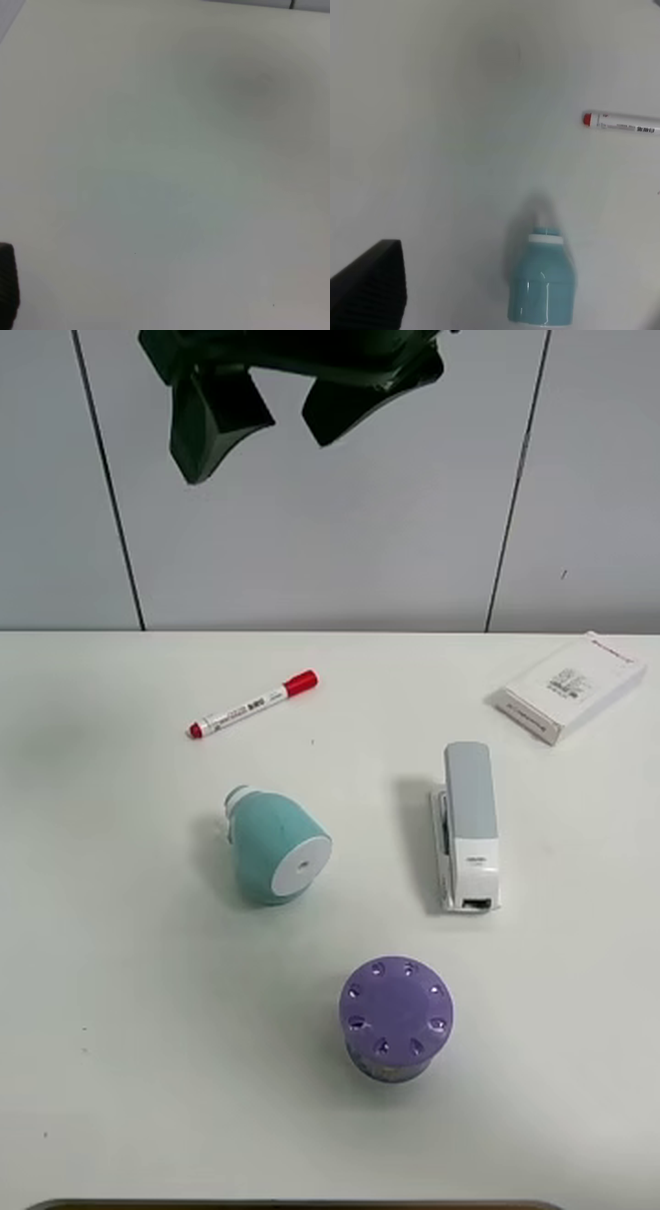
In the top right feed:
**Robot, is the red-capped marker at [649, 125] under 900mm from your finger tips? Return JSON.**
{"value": true}

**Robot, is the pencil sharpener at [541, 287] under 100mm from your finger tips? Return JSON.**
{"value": false}

